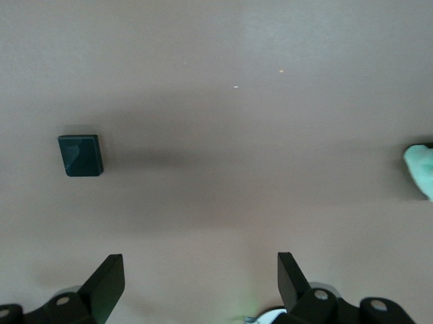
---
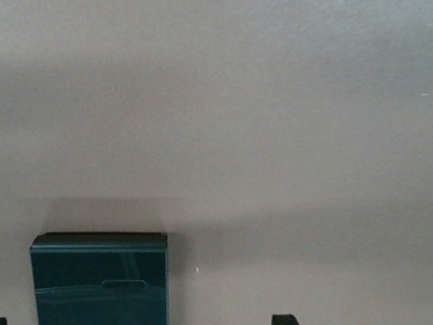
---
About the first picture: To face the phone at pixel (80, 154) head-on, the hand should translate 252 mm to the left and 37 mm up.
